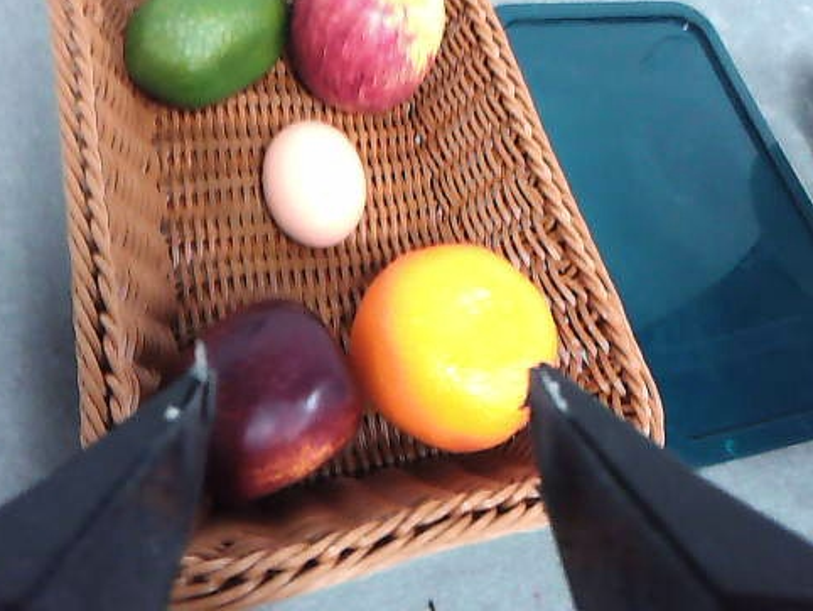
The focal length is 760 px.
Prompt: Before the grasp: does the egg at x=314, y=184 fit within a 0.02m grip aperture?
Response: no

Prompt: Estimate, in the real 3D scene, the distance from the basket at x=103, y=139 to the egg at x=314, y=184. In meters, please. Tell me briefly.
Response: That's roughly 0.083m.

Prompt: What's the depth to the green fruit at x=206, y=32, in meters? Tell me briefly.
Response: The camera is 0.324m from the green fruit at x=206, y=32.

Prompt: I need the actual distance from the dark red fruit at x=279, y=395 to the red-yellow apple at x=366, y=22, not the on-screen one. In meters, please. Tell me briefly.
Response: My estimate is 0.165m.

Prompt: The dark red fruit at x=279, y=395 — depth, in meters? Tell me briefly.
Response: Close to 0.246m.

